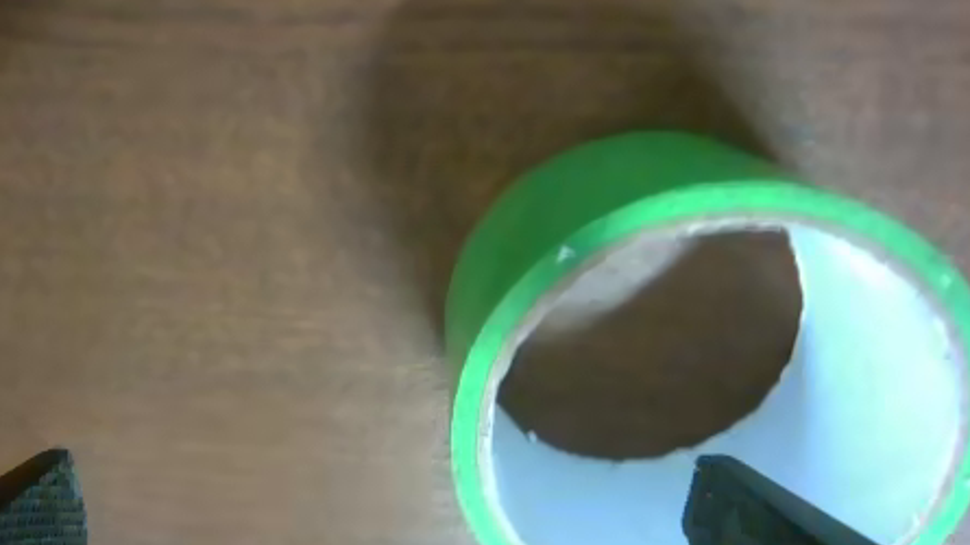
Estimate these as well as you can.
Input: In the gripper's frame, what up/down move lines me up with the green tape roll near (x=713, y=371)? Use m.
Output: 0.031 m down.
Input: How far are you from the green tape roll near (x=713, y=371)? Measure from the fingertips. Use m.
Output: 0.107 m.
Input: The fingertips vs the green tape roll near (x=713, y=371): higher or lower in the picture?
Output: Lower.
